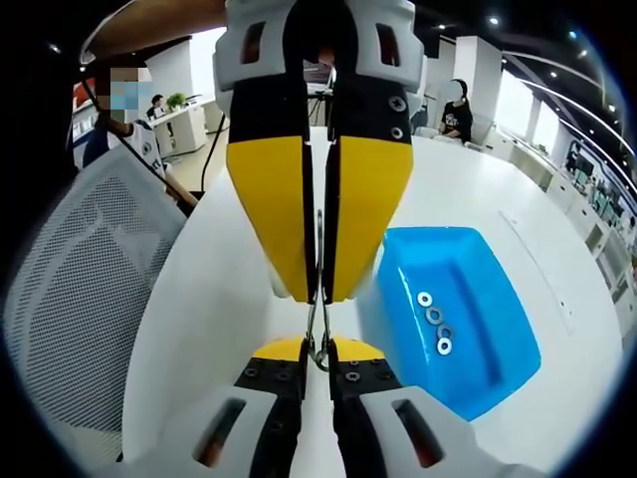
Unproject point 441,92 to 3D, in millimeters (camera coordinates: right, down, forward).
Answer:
(1151, -1439, 1367)

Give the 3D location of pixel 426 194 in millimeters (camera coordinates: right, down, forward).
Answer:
(186, -85, 330)

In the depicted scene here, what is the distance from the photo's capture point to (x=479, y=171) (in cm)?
45.8

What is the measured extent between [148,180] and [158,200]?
0.111ft

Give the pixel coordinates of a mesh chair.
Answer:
(91,278)

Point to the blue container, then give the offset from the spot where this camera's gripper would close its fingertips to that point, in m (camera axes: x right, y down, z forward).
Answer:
(468, 329), offset (0.141, 0.023, 0.031)

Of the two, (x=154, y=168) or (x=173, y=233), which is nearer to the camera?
(x=173, y=233)

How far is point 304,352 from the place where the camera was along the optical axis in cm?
8.9

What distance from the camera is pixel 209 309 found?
17.4cm

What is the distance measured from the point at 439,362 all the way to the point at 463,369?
2.8cm

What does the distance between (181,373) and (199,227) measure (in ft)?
0.636

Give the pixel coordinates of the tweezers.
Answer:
(318, 268)

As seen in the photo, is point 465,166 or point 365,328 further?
point 465,166

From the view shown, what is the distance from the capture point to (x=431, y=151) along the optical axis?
0.513 meters

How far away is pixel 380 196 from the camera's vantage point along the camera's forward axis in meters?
0.051

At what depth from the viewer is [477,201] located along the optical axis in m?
0.332

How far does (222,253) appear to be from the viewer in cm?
22.5

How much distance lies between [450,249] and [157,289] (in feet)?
1.088

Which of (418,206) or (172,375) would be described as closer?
(172,375)

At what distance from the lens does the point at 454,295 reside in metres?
0.185
